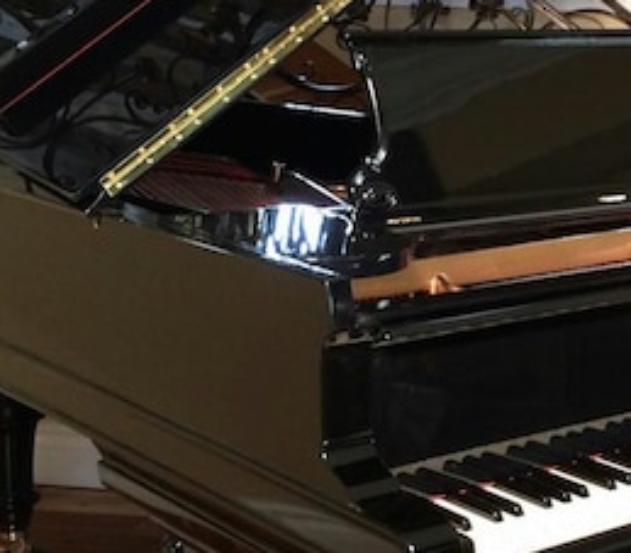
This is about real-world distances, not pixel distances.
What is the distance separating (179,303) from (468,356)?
34cm

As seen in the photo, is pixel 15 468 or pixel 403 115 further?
pixel 15 468

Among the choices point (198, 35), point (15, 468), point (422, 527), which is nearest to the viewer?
point (422, 527)

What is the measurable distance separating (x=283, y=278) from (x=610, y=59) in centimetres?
87

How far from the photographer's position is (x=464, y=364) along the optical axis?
4.96 feet

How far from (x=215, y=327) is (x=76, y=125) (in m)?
0.45

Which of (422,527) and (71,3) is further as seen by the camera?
(71,3)

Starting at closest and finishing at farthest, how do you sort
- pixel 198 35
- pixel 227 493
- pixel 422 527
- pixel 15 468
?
1. pixel 422 527
2. pixel 227 493
3. pixel 198 35
4. pixel 15 468

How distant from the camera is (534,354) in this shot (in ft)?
5.12

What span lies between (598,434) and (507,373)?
0.15 m

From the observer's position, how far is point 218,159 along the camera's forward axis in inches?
91.7

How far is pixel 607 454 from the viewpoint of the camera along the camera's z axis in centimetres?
158

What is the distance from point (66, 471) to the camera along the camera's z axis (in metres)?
3.56

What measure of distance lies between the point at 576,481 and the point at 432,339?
23 cm

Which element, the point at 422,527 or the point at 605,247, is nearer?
the point at 422,527

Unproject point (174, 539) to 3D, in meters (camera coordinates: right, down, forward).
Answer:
(-0.17, 0.32, 1.69)

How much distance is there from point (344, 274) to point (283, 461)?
0.68 ft

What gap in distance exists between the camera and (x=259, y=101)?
93.8 inches

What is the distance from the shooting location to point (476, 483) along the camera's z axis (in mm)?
1495

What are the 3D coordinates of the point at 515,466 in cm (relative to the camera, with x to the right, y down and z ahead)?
(22, 21, 153)

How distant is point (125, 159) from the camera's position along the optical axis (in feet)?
5.61

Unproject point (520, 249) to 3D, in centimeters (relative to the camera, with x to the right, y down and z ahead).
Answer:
(29, -4, 190)

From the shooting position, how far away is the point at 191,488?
1.61 m
